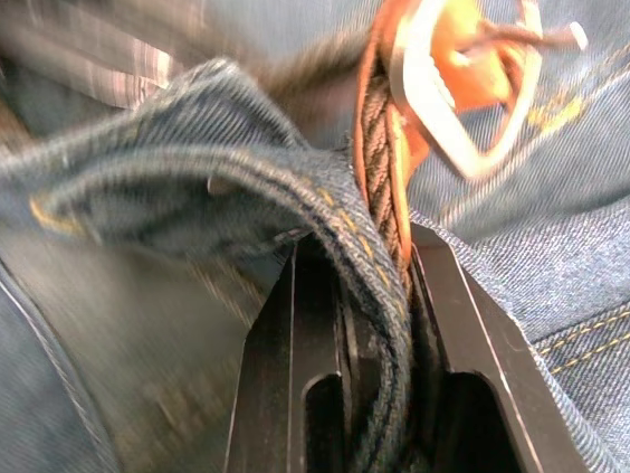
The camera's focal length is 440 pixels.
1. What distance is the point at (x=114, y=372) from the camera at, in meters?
0.114m
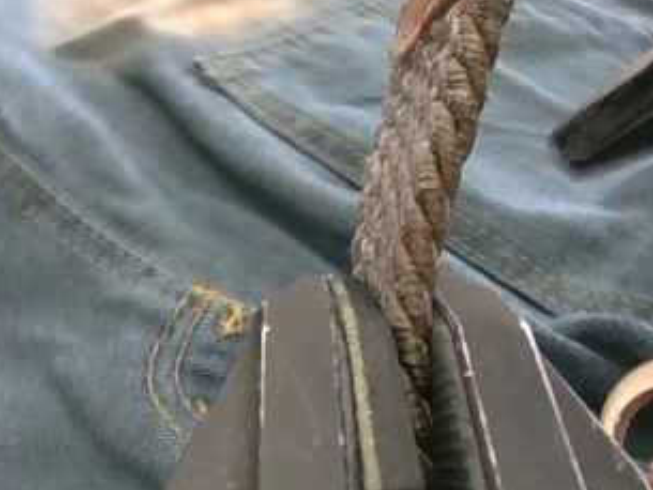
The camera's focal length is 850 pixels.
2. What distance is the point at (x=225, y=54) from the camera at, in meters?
0.304m
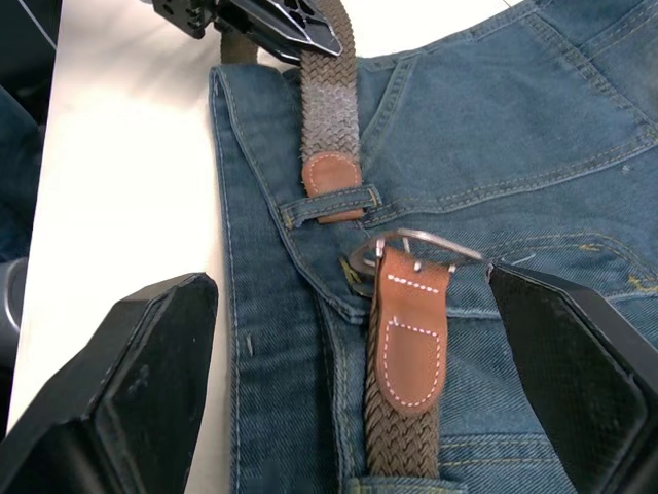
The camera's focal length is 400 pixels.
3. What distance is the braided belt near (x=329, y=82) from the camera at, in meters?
0.221m
